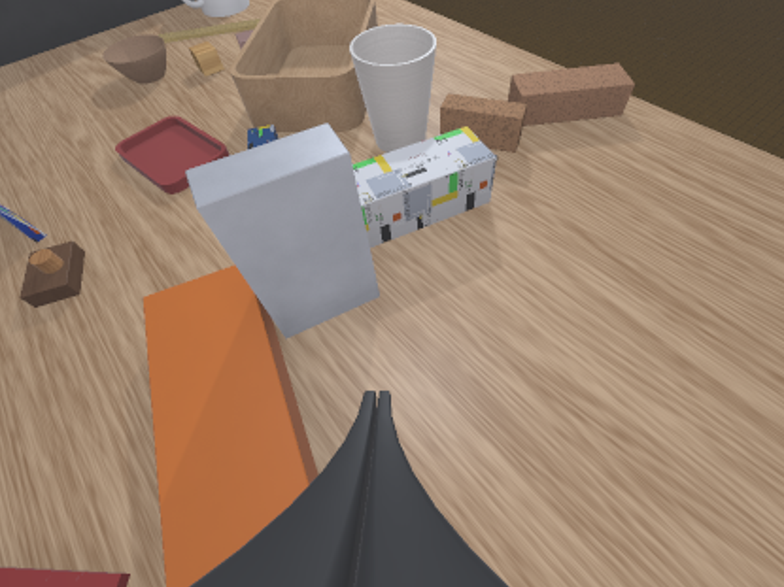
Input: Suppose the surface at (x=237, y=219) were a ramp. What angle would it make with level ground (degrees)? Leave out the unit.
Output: 90
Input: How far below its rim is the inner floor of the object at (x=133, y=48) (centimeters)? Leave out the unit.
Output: 3.6
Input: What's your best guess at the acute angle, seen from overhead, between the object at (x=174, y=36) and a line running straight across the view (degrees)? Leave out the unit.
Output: 11
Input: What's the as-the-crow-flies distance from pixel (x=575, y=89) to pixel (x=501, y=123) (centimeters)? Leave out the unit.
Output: 10.5
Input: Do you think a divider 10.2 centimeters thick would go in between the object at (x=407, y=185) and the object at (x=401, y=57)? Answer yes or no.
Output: No
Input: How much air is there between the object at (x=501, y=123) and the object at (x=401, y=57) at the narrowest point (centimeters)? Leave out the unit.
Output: 1.3
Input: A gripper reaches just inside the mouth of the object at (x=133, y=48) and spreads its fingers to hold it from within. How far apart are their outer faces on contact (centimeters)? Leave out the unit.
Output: 8.5
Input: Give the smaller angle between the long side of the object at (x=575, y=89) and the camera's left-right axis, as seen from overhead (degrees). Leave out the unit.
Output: 4
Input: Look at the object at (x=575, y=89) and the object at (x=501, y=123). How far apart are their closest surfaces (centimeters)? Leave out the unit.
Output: 2.1
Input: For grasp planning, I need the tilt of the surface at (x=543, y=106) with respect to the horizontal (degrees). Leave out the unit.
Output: 90
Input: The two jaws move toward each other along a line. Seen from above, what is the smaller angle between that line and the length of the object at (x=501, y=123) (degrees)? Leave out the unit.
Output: 19
